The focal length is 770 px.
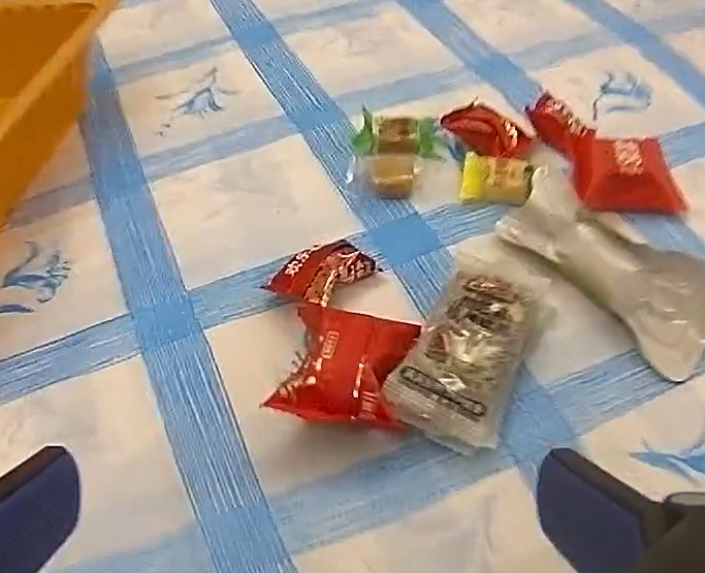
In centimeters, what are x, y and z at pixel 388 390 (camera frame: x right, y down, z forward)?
(1.3, 3.8, 28.2)

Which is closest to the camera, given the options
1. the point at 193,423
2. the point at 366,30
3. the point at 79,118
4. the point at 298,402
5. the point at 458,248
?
the point at 298,402

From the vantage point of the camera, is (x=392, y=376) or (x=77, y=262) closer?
(x=392, y=376)

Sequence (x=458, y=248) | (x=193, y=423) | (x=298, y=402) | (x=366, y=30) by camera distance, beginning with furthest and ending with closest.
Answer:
1. (x=366, y=30)
2. (x=458, y=248)
3. (x=193, y=423)
4. (x=298, y=402)

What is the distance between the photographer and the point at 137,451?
0.290m

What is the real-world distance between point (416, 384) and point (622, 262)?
0.110 m

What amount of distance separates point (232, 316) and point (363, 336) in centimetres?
7.3

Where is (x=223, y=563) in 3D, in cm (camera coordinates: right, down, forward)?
(-4.5, 9.8, 25.8)

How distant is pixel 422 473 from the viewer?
0.920ft

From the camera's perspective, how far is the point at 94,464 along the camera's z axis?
0.939ft

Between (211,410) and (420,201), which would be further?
(420,201)

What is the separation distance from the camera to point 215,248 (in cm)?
36.4

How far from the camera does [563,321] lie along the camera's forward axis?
32.5 cm

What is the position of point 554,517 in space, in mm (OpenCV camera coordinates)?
(36, 41, 129)

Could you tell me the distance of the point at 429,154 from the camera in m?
0.404

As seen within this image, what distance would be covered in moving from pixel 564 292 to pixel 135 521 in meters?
0.205

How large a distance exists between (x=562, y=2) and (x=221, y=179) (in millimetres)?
295

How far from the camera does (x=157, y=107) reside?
448mm

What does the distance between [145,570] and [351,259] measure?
0.517 feet

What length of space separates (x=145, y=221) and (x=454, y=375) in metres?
0.184

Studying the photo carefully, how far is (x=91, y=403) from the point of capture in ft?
1.004

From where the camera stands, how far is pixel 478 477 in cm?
27.8
